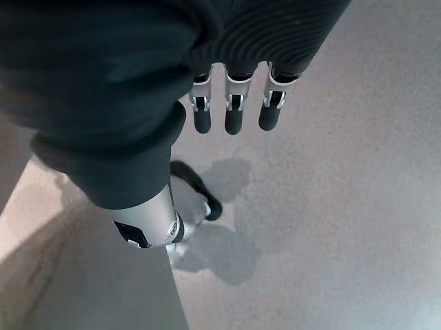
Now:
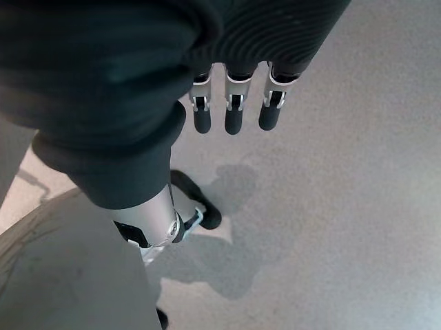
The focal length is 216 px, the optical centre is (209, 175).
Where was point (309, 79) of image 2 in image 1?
[332, 83]
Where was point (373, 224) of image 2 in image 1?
[383, 234]
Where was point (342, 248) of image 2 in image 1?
[350, 255]
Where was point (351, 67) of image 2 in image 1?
[376, 75]
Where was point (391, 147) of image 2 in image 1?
[408, 159]
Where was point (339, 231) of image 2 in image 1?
[349, 238]
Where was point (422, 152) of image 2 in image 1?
[438, 167]
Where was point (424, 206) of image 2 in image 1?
[434, 220]
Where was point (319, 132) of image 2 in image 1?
[338, 138]
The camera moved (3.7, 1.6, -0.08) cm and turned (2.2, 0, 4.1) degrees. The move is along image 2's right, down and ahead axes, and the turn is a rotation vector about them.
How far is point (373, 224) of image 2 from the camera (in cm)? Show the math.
Match in image 1: (383, 234)
Lens distortion: small
Corrected for the turn = (383, 234) rotated by (-2.2, 0, -4.1) degrees = (389, 230)
Disparity in x = 389 − 373 = 16 px
Pixels from centre = 389 − 209 = 180 px
Depth = (focal length × move right − pixels from centre × move ahead) ÷ disparity = (216 × 3.7 − 180 × (-0.08)) ÷ 16 = (799.2 − (-14.4)) ÷ 16 = 813.6 ÷ 16 = 50.9 cm
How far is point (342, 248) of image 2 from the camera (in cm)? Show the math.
Match in image 1: (350, 255)
Lens distortion: small
Corrected for the turn = (350, 255) rotated by (-2.2, 0, -4.1) degrees = (358, 254)
Disparity in x = 358 − 342 = 16 px
Pixels from centre = 358 − 209 = 149 px
Depth = (focal length × move right − pixels from centre × move ahead) ÷ disparity = (216 × 3.7 − 149 × (-0.08)) ÷ 16 = (799.2 − (-11.92)) ÷ 16 = 811.12 ÷ 16 = 50.7 cm
